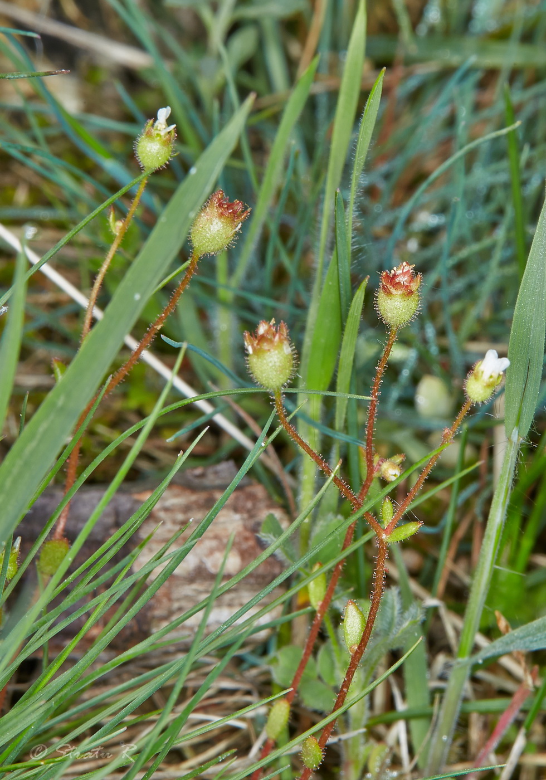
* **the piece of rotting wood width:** 15 mm
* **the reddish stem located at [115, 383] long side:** 26 mm
